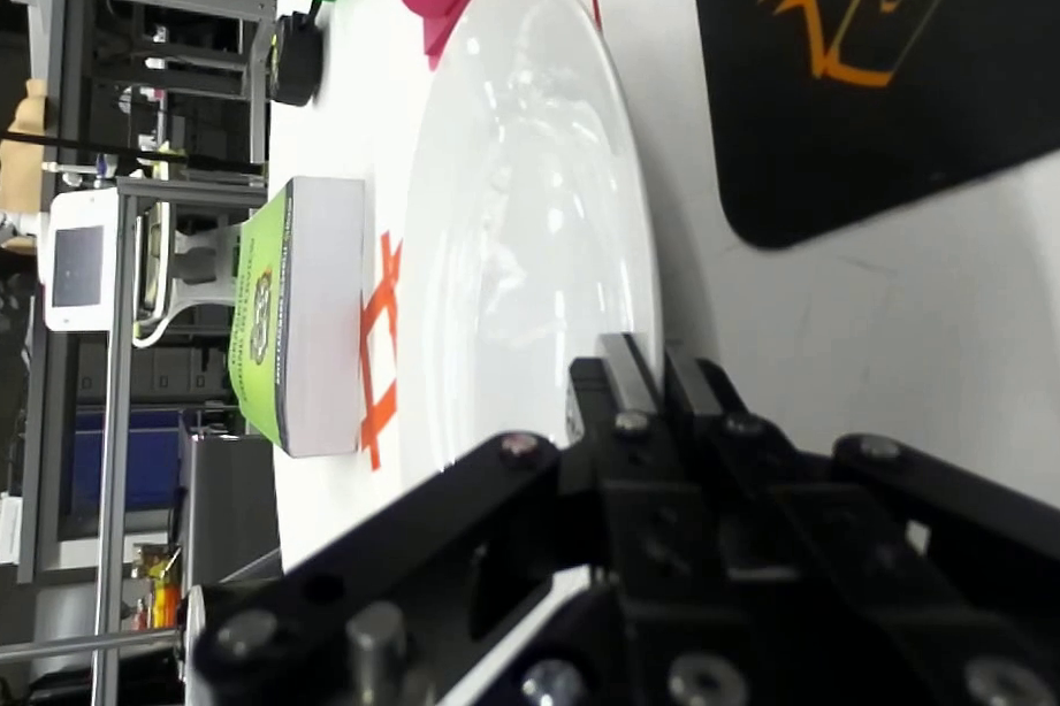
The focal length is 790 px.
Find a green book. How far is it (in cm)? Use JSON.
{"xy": [297, 307], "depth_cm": 50.2}
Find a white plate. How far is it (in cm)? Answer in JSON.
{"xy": [527, 236], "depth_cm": 25.8}
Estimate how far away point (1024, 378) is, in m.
0.13
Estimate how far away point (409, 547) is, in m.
0.10
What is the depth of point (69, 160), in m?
2.39
